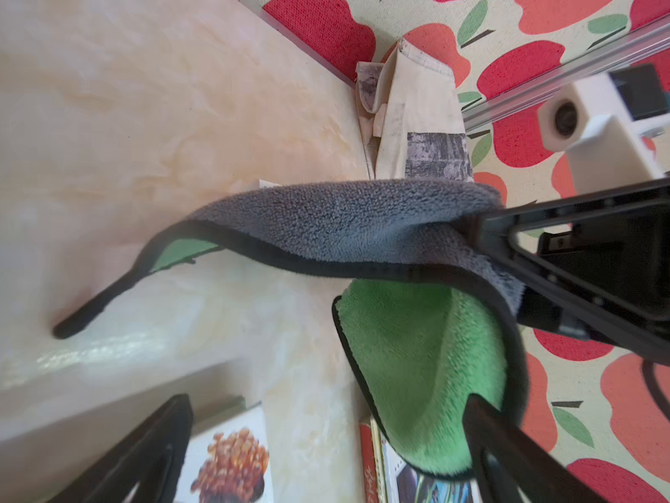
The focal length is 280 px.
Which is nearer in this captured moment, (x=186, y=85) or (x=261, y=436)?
(x=261, y=436)

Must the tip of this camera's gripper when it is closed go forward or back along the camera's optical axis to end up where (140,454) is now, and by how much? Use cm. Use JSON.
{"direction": "back", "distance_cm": 2.7}

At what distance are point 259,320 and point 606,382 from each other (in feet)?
1.97

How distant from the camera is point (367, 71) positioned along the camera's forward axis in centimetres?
38.5

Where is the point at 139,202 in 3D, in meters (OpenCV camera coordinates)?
(-0.119, -0.028, 0.167)

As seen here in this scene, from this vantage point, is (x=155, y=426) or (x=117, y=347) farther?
(x=117, y=347)

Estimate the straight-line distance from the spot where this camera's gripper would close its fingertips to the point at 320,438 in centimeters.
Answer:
18.2

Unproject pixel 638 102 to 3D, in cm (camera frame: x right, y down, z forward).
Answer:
(12.5, -5.8, 11.8)

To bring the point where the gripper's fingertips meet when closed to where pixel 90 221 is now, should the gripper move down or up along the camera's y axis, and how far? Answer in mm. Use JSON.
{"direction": "up", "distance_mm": 64}

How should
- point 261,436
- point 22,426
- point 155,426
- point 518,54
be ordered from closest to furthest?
point 155,426 < point 22,426 < point 261,436 < point 518,54

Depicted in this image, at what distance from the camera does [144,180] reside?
0.17 meters

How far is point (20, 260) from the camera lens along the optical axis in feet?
0.41

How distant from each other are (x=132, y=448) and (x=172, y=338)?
112 millimetres

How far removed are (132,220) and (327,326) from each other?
183 millimetres

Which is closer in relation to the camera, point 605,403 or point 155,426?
point 155,426

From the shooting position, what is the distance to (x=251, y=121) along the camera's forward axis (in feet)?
0.81

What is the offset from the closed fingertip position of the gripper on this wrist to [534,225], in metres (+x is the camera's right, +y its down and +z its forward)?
(0.074, -0.058, 0.006)

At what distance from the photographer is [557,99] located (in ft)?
0.47

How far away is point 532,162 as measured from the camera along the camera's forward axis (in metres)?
0.56

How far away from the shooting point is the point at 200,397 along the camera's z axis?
175mm

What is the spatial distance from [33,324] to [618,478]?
2.519ft

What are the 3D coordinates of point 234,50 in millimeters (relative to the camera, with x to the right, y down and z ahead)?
(-90, -168, 245)

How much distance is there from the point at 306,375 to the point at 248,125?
0.21 meters

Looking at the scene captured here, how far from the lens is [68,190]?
0.14 m

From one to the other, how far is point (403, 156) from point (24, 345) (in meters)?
0.41

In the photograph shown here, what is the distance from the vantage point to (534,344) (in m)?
0.55

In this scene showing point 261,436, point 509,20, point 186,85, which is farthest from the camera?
point 509,20
